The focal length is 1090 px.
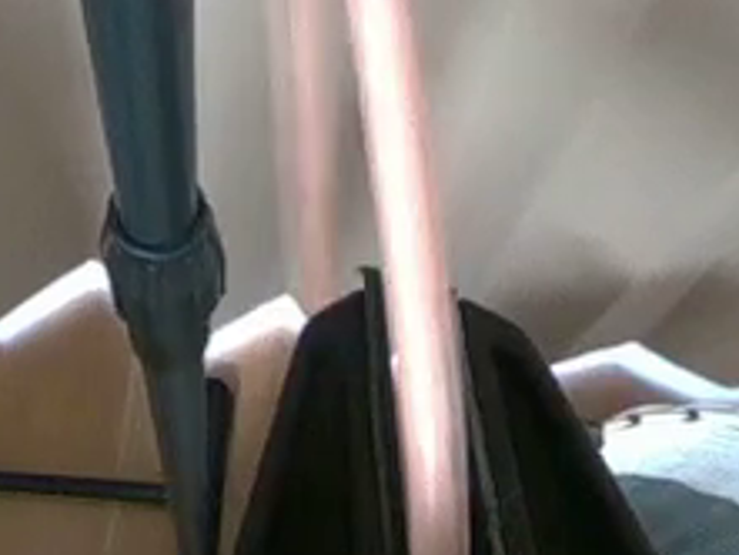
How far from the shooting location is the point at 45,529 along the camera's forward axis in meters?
0.995

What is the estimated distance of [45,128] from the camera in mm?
807

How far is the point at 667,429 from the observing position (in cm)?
69.3

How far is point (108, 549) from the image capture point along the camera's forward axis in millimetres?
1000

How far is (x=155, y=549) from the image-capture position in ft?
3.306

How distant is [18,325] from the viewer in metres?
1.047
